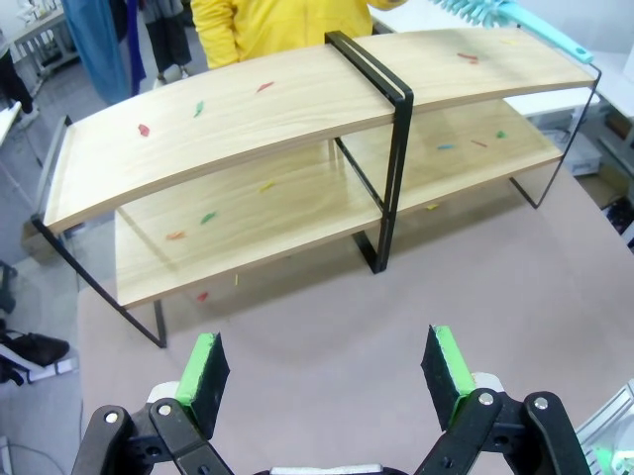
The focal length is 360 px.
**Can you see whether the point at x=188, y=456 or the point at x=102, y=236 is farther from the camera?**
point at x=102, y=236

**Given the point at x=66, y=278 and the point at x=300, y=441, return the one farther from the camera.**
point at x=66, y=278

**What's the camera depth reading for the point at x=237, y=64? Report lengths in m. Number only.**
0.44

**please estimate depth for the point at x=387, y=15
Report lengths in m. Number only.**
1.33

